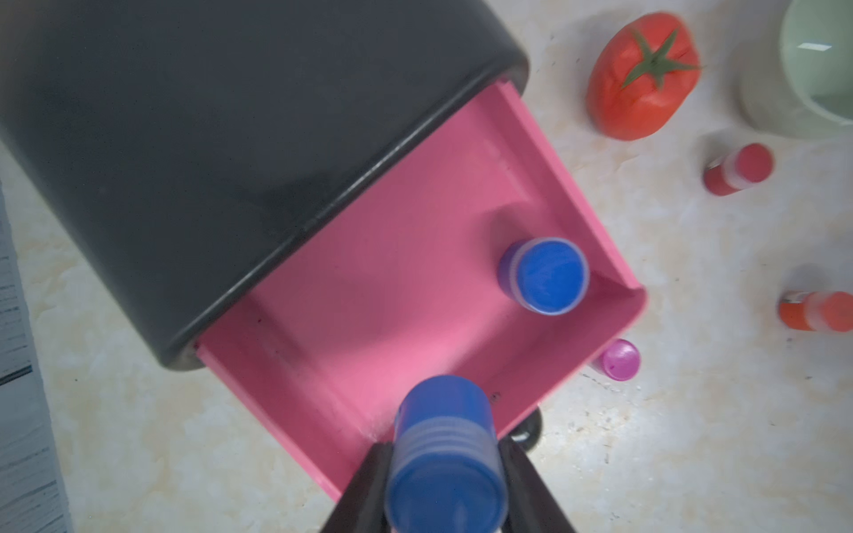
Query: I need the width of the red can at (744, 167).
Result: ~3.1cm
